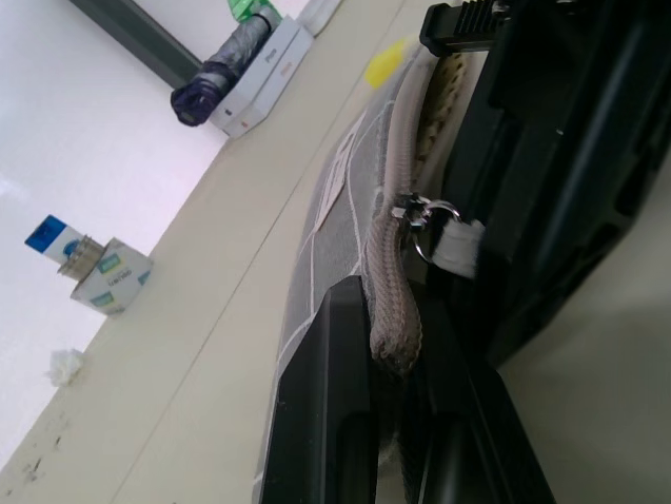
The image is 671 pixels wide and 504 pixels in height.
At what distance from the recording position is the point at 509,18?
0.098m

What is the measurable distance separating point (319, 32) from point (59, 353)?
57.2cm

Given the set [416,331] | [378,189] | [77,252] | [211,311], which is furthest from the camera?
[77,252]

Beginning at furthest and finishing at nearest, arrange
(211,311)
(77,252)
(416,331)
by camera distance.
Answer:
(77,252) > (211,311) > (416,331)

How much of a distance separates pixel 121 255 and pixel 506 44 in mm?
507

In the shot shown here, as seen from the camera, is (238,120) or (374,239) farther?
(238,120)

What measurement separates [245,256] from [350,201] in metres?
0.225

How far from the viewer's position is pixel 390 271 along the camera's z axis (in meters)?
0.074

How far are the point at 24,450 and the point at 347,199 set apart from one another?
59.4 centimetres

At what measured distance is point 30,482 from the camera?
1.383 feet

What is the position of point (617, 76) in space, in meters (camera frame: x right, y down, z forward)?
(0.050, -0.031, 0.073)

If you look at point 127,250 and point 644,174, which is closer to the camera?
point 644,174

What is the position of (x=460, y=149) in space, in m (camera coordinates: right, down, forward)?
(0.028, -0.023, 0.092)

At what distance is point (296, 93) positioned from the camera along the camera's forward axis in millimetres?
529

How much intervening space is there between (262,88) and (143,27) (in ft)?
1.376

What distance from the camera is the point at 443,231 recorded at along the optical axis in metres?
0.082

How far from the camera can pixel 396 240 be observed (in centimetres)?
7.9

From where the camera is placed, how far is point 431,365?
0.203 ft

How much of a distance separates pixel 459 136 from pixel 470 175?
0.040 ft

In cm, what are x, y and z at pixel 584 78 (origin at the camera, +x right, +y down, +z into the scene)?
(4.5, -3.1, 7.4)

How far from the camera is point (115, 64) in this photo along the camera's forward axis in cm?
80.1

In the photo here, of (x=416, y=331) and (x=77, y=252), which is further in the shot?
(x=77, y=252)

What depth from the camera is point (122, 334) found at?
471 millimetres
